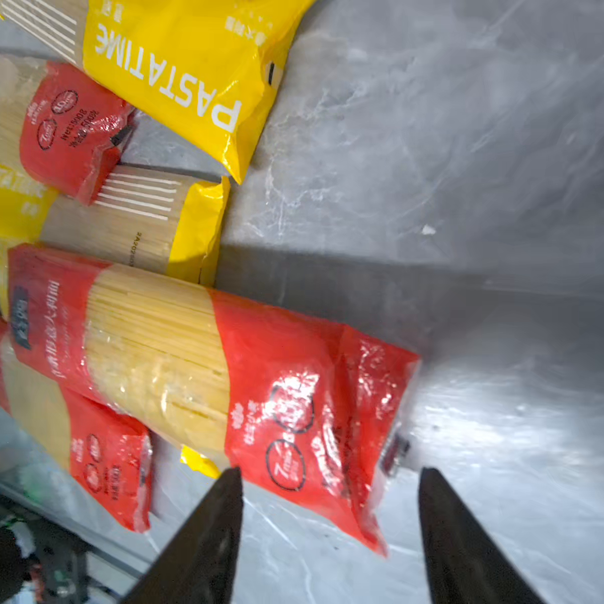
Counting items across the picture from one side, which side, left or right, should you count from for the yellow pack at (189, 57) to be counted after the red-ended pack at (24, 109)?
left
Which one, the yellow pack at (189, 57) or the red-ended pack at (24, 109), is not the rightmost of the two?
the red-ended pack
